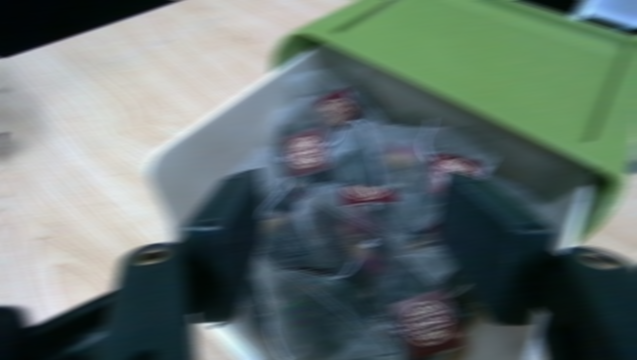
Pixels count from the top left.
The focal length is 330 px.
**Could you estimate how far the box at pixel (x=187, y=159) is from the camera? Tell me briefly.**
The camera is separated from the box at pixel (x=187, y=159) by 134 millimeters.

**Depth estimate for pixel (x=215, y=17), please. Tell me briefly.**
The camera sees pixel (x=215, y=17) at a depth of 426 millimeters.

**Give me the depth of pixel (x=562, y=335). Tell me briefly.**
The z-distance from the camera to pixel (x=562, y=335) is 61 millimeters.

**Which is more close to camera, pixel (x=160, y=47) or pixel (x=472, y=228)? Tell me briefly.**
Of pixel (x=160, y=47) and pixel (x=472, y=228), nearest the camera position is pixel (x=472, y=228).

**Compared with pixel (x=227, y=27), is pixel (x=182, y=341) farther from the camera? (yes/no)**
no

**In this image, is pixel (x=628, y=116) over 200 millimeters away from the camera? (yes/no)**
no

